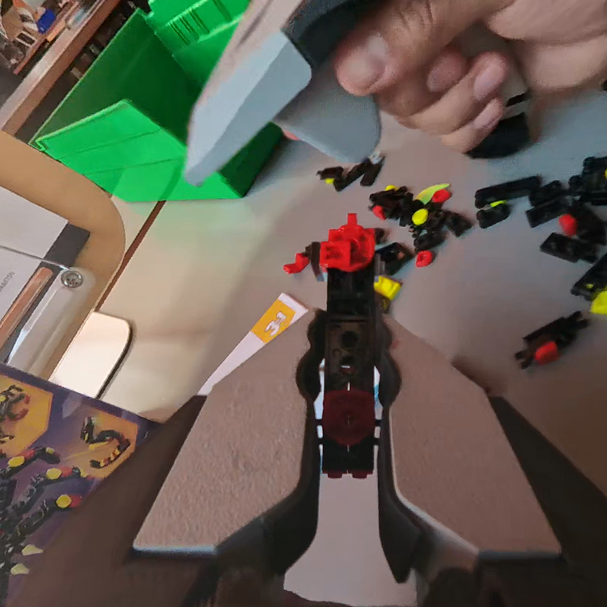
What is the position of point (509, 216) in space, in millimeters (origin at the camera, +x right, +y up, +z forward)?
(98, 39, 189)

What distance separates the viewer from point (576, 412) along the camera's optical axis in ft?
0.412

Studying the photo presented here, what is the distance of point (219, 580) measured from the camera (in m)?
0.060

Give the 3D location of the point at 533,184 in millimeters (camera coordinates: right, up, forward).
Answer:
(106, 52, 184)

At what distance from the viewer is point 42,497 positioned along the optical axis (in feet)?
0.700

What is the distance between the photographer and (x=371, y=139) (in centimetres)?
17.3

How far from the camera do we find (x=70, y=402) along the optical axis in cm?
22.6

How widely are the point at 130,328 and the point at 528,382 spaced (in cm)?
31.8

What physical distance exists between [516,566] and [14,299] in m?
0.311

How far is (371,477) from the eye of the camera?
15.9 centimetres

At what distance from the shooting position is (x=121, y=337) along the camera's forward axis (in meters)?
0.360

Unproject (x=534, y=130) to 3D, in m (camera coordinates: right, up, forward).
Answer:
(0.119, 0.085, 0.209)

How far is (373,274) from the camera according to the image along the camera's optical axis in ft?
0.455

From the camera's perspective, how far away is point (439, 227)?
0.211 metres
